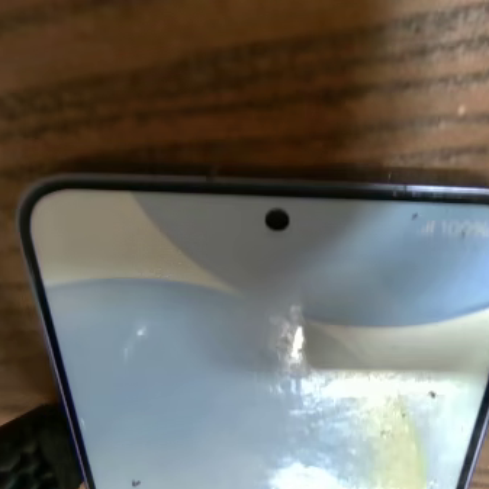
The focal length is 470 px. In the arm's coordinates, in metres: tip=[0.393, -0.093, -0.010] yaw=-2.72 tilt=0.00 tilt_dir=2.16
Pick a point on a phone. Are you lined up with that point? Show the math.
Phone: pixel (280, 317)
Spot straight below the gripper: (295, 429)
Error right in the image: about -0.003 m
Error up in the image: about 0.029 m
Image right, in the arm's axes = (cos(yaw), sin(yaw)) = (cos(-2.72), sin(-2.72)) = (-0.912, -0.409)
Image up, in the arm's axes = (-sin(yaw), cos(yaw)) = (0.409, -0.912)
Move = error right * image right + error up * image up = -0.003 * (-0.912, -0.409) + 0.029 * (0.409, -0.912) = (0.015, -0.025) m
Target = tip + move = (0.393, -0.093) + (0.015, -0.025) = (0.408, -0.118) m
Length of the move = sqrt(0.015^2 + (-0.025)^2) = 0.029 m
Lined up (within 0.02 m)? 0.029 >= 0.02, so no
